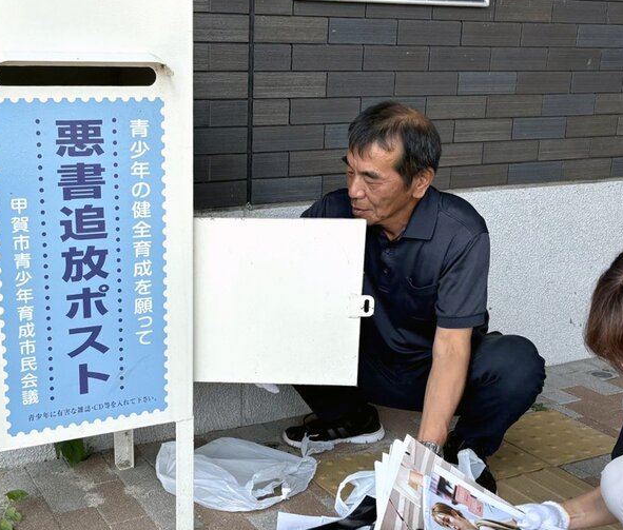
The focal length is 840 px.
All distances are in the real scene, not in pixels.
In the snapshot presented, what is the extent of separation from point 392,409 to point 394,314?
81cm

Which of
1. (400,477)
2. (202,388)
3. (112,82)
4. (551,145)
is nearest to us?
(400,477)

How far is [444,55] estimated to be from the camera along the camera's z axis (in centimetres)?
381

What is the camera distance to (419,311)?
3.17 metres

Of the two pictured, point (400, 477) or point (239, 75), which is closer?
point (400, 477)

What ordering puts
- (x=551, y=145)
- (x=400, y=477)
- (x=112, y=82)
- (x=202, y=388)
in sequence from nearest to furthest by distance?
1. (x=400, y=477)
2. (x=112, y=82)
3. (x=202, y=388)
4. (x=551, y=145)

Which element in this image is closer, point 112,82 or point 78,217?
point 78,217

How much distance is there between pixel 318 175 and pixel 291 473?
1.26 m

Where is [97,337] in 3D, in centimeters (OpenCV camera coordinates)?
(-61, 21, 235)

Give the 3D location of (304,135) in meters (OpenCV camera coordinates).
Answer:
(-0.03, -0.54, 3.52)

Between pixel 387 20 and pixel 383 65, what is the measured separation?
7.3 inches

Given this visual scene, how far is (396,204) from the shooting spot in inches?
116

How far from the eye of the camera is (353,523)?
2.64 metres

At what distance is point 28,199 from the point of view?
7.14ft

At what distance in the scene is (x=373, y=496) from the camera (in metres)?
2.79

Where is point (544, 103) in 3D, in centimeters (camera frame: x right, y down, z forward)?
(113, -78, 418)

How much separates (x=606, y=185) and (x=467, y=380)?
6.07 feet

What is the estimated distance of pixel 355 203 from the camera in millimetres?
2952

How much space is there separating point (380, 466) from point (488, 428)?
3.43ft

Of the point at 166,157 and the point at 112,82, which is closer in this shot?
the point at 166,157

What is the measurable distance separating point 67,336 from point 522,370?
64.2 inches

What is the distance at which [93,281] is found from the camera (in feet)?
7.57

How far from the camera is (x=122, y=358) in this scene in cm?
241
